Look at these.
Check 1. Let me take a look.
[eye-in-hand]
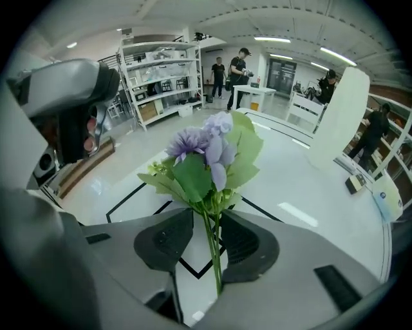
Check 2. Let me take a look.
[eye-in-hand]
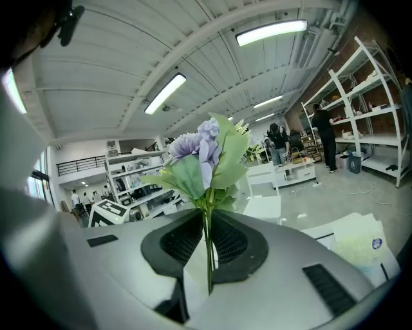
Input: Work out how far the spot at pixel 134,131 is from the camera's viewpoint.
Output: 9.3 ft
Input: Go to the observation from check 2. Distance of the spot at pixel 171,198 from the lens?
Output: 10.2 ft
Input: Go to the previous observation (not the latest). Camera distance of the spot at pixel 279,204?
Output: 0.4 ft
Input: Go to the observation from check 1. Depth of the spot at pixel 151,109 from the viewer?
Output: 6.4 ft
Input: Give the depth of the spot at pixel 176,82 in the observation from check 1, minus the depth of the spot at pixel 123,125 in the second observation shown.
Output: 6.4 ft
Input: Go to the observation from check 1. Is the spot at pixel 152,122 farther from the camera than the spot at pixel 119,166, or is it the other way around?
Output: the spot at pixel 152,122
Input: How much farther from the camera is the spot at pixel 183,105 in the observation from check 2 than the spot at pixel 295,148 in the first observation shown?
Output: 8.3 ft
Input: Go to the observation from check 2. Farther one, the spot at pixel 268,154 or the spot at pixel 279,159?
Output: the spot at pixel 268,154
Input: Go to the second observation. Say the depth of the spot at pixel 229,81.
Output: 7.0 ft
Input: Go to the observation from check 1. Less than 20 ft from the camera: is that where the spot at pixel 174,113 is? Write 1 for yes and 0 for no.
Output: 1
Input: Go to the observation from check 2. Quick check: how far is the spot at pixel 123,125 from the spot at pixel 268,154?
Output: 19.4 ft
